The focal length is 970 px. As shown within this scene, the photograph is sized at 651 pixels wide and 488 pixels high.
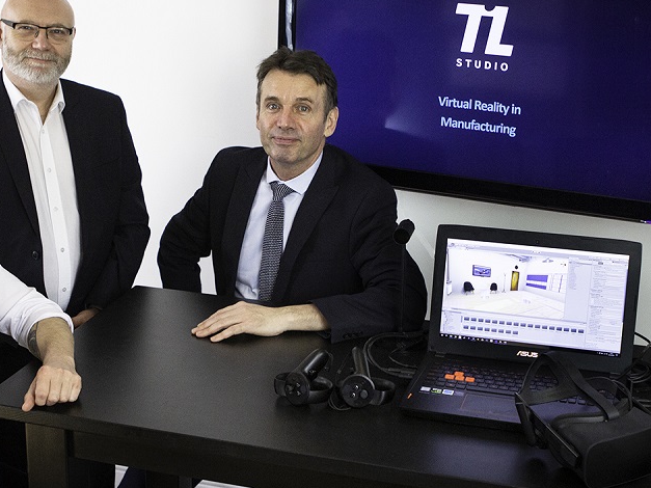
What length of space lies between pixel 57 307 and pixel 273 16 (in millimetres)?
1168

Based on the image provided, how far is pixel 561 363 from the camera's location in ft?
6.45

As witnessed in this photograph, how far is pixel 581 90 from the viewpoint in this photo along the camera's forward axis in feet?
8.31

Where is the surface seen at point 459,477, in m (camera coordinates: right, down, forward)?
(0.22, 0.39, 1.66)

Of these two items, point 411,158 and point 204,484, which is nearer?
point 411,158

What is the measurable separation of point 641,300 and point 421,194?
685 millimetres

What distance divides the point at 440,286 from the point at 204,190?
0.78m

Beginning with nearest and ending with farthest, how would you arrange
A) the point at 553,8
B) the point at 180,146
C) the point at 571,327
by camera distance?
the point at 571,327 < the point at 553,8 < the point at 180,146

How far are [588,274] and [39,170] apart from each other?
55.8 inches

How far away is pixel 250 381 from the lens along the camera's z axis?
1977mm

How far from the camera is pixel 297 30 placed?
2.77 meters

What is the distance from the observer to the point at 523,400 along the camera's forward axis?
1.80 meters

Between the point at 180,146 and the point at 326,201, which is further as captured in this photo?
the point at 180,146

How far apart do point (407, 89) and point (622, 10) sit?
59cm

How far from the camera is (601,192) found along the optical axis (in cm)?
258

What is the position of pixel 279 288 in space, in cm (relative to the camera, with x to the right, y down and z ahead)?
(-12, 11, 248)

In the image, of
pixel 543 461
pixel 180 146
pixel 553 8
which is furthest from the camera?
pixel 180 146

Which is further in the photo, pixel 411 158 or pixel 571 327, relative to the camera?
pixel 411 158

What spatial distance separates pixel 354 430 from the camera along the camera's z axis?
181cm

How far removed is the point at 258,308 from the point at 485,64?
3.04 feet

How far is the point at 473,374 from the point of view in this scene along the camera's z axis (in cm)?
206

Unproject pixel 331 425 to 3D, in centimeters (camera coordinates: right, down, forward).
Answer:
(1, 34, 182)

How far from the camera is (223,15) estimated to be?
2.95 meters
